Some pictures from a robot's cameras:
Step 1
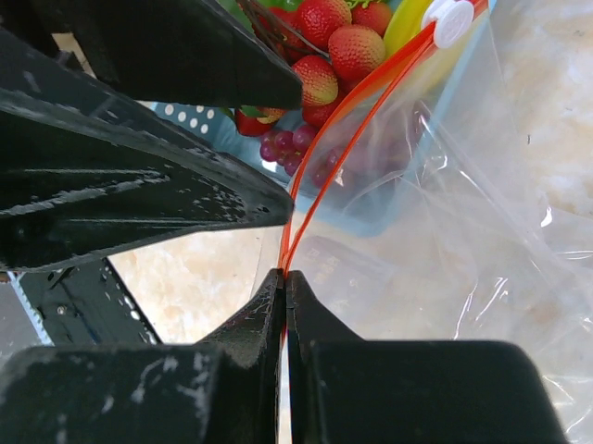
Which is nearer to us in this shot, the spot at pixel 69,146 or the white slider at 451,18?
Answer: the spot at pixel 69,146
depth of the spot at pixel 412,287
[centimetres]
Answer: about 28.8 cm
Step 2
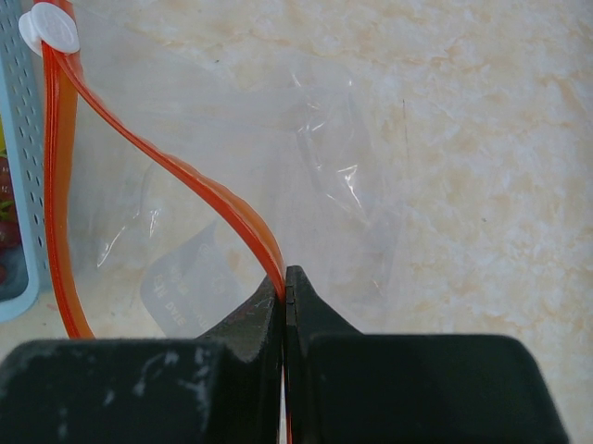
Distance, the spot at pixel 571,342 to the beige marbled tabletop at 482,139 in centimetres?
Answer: about 24.3 cm
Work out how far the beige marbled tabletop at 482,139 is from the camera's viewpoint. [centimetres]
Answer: about 39.9 cm
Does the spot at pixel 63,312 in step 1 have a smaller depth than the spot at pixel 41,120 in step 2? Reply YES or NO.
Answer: NO
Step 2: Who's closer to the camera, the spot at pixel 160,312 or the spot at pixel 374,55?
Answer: the spot at pixel 160,312
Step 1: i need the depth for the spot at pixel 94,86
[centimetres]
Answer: about 7.4 cm
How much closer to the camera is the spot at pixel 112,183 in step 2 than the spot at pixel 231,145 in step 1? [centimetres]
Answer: 5.3 cm
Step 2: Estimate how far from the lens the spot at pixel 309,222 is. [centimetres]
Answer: about 33.5 cm
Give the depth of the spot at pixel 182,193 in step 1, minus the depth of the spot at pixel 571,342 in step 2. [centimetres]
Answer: -29.8 cm
